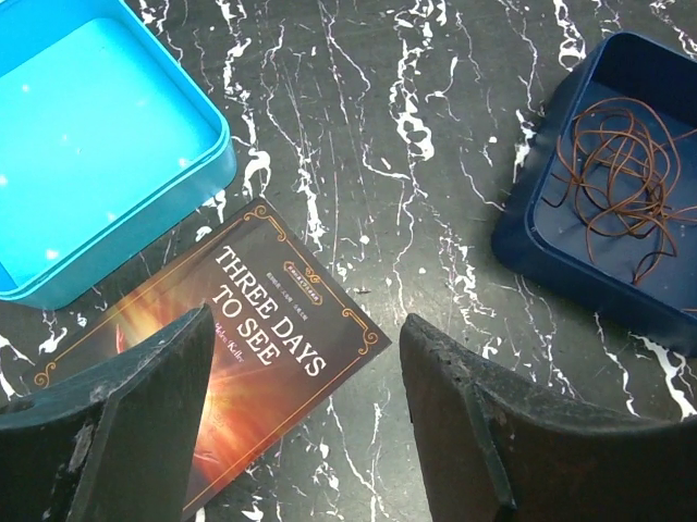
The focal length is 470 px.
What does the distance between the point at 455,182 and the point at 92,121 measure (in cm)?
28.8

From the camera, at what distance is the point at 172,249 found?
339 millimetres

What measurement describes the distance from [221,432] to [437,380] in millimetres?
236

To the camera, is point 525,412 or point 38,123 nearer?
point 525,412

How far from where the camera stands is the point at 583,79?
0.346 m

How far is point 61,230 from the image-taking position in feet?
1.081

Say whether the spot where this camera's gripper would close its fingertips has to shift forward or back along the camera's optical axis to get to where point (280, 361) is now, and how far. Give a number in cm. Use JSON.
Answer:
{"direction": "forward", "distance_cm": 16.9}

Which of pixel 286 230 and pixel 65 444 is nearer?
pixel 65 444

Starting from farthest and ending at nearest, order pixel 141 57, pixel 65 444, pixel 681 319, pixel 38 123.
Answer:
pixel 141 57 → pixel 38 123 → pixel 681 319 → pixel 65 444

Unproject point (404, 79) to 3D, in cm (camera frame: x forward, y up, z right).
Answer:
(39.4, 15.0, 4.6)

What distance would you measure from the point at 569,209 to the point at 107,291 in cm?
35.7

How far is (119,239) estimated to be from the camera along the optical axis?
0.300m

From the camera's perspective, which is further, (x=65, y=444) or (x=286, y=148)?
(x=286, y=148)

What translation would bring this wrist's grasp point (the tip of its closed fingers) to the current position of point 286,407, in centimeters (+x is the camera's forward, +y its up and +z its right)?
(15.8, -7.7, -2.6)

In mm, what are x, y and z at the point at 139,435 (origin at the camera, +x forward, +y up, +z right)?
(85, -33, -39)

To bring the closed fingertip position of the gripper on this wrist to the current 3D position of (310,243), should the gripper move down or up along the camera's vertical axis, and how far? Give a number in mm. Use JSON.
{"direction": "up", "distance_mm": 33}

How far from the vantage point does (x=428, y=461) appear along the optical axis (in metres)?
0.114

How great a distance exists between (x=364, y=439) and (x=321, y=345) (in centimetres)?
7.3

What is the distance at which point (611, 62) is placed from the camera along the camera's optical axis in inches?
15.18

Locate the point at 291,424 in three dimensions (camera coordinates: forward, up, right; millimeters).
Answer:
(302, -106, -37)

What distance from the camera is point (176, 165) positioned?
35.1 cm

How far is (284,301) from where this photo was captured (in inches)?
12.97

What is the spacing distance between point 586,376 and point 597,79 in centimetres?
24.4

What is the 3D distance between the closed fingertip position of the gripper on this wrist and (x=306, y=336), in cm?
17.9

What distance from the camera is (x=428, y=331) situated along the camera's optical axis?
0.407 feet

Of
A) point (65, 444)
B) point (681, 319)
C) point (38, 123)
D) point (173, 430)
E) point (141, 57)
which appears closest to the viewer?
point (65, 444)

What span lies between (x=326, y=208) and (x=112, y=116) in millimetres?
182
